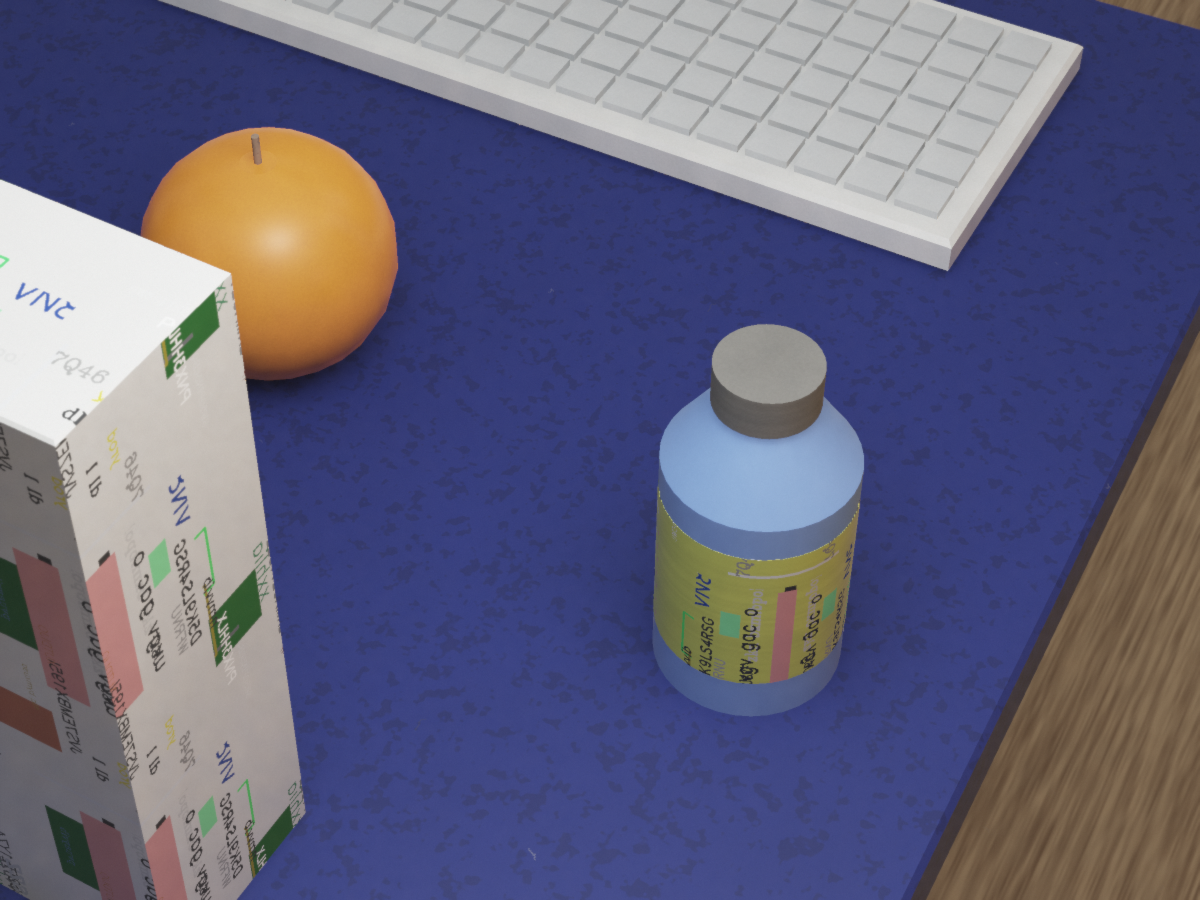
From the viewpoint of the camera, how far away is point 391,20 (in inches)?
34.90

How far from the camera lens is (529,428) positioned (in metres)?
0.762

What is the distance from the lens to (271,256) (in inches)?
28.46

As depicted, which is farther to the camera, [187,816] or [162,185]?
[162,185]

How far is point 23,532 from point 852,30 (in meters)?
0.469

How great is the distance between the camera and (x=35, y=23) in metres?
0.912

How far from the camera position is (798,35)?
88.2cm

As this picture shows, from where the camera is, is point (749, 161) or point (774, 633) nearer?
point (774, 633)

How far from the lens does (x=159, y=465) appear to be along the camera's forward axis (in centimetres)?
51.6

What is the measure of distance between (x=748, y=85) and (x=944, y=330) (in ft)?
0.421

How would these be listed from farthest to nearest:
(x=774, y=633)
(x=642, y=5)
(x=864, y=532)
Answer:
(x=642, y=5), (x=864, y=532), (x=774, y=633)

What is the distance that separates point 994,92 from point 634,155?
133 mm

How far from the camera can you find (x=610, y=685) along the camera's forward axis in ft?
2.263

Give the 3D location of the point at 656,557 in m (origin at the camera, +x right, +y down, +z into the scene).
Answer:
(0.016, 0.030, 0.670)

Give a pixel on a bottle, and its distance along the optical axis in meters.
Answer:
[756,529], 0.625 meters

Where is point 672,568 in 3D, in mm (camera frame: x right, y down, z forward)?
(20, 33, 656)

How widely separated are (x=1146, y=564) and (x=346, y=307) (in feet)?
3.137

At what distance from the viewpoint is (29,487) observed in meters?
0.493
